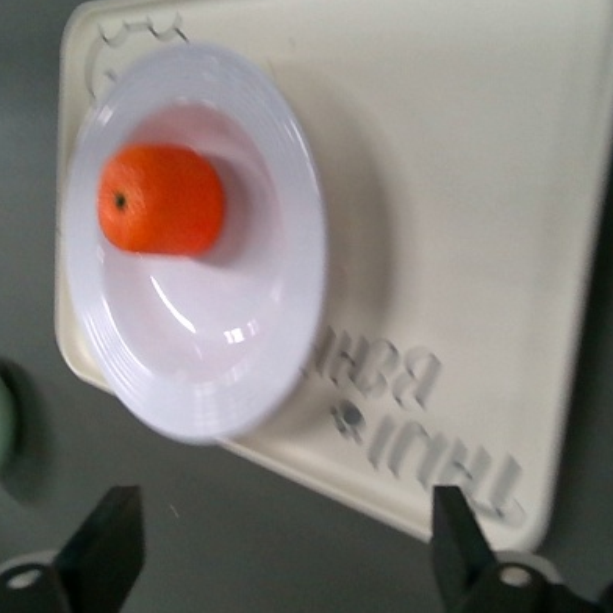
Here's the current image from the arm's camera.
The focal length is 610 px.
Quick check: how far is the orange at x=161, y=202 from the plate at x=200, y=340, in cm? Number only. 9.0
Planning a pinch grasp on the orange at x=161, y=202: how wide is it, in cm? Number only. 6.9
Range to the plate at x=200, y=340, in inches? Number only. 14.3
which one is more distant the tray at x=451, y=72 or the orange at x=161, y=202 orange
